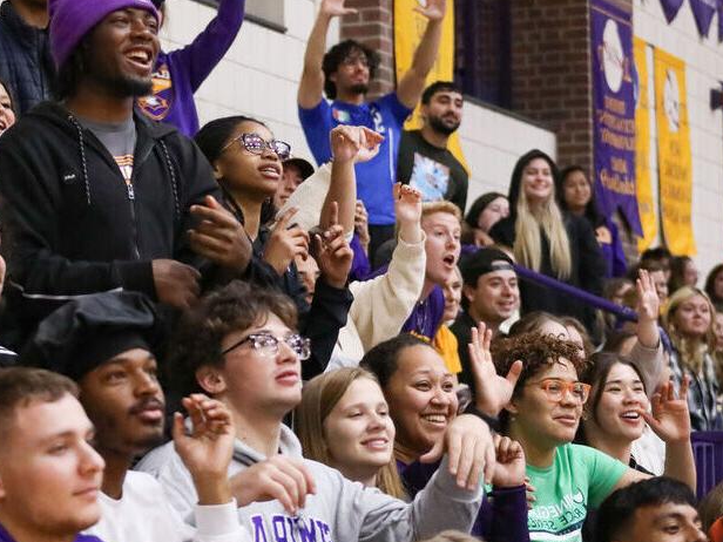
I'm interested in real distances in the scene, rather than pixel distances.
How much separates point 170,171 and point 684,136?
12.8m

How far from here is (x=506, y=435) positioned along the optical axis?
242 inches

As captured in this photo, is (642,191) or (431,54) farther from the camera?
(642,191)

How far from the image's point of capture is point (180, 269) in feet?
16.2

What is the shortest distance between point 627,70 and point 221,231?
11580 mm

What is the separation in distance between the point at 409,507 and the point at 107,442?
0.95 m

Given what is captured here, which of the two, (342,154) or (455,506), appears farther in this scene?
(342,154)

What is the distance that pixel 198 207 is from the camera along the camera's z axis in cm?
526

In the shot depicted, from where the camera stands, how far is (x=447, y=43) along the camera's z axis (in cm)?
1352

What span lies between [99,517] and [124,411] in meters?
0.71

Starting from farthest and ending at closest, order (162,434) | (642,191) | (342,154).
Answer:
(642,191), (342,154), (162,434)

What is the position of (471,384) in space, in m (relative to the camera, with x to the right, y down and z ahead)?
(0.41, 0.42, 7.94)

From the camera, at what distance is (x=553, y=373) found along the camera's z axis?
6.19 m

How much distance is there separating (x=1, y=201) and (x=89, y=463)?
1688mm

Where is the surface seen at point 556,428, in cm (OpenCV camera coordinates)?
(56, 46, 612)

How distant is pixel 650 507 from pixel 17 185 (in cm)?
180

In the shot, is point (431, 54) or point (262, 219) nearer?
point (262, 219)

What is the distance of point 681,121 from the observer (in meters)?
17.8

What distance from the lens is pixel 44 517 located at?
10.7 ft

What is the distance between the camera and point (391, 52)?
12.4 m

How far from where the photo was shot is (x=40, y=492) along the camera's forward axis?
128 inches

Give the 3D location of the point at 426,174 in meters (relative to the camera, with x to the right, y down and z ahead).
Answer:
(0.33, -0.49, 10.60)

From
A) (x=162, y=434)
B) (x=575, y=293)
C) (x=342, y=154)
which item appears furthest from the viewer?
(x=575, y=293)
